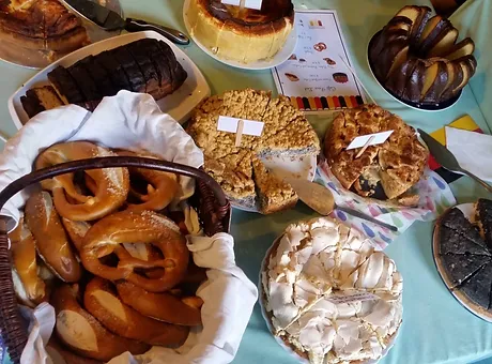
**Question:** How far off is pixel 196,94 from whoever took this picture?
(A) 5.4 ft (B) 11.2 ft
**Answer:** (A)

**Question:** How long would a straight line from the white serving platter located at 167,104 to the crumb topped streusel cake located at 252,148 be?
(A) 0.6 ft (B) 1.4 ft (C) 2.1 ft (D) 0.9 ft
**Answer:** (A)

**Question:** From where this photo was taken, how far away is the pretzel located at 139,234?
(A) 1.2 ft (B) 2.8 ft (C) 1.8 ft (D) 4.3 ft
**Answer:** (D)

